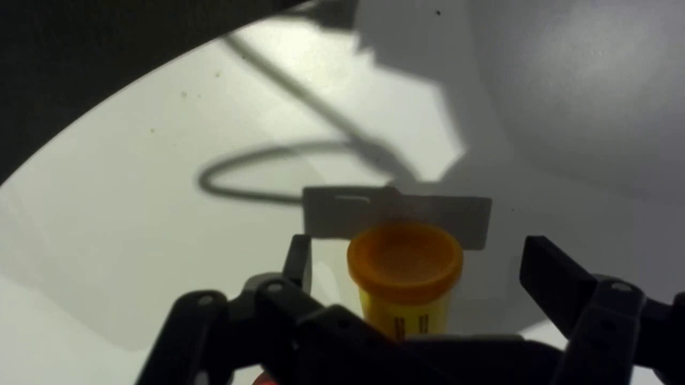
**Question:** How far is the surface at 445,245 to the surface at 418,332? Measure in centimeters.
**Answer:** Looks like 4.0 centimeters.

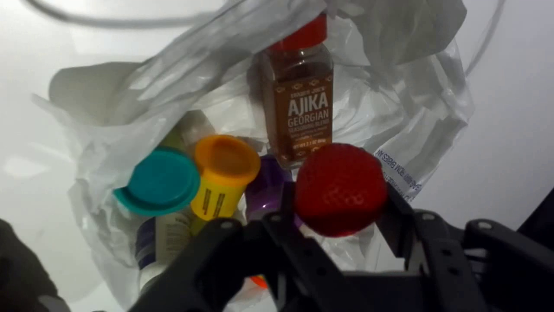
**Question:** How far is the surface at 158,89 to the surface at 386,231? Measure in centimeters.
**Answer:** Looks like 14.3 centimeters.

